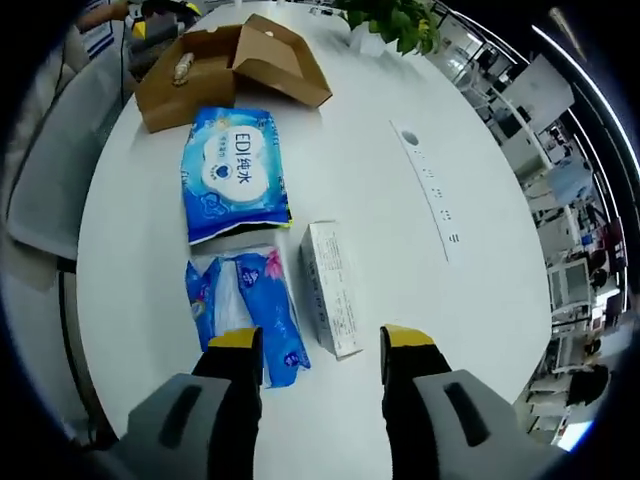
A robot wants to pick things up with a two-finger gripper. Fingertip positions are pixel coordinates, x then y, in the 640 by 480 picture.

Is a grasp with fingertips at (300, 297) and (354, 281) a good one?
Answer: Yes

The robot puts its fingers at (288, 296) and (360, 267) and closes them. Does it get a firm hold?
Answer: Yes

